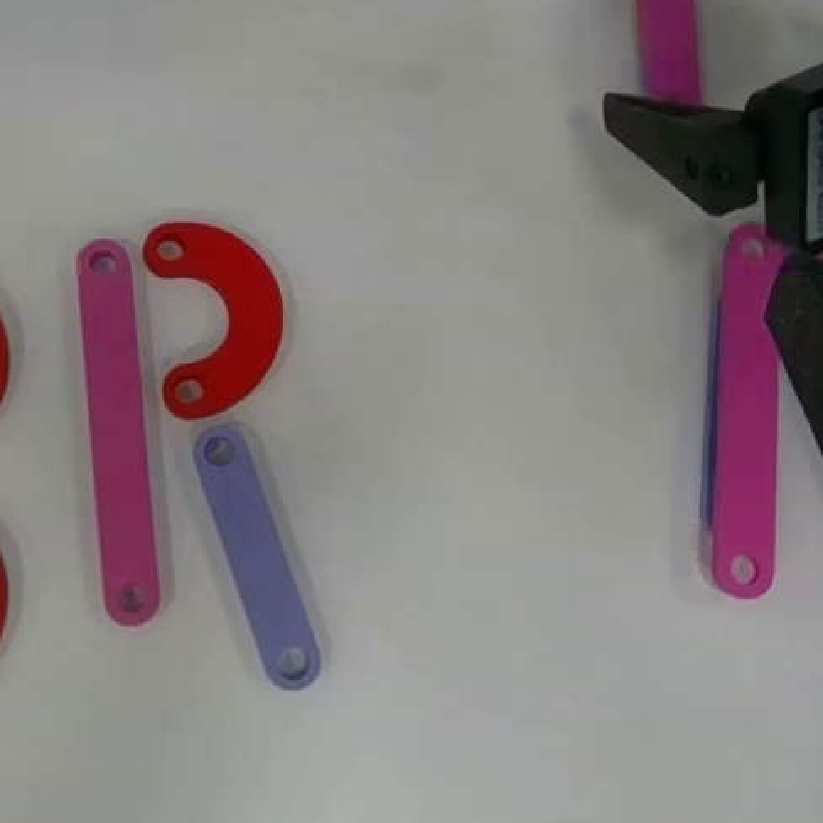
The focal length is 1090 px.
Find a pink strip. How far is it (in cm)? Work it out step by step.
Location: (105, 263)
Endpoints: (104, 239), (133, 624)
Span in pixels = √((133 - 104)² + (624 - 239)²) = 386 px
True span ≈ 13.0 cm
Depth = focal length · true span / span in pixels = 1090 · 13.0 / 386 = 36.7 cm
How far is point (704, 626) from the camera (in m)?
0.36
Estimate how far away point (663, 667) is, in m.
0.35
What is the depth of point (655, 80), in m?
0.41
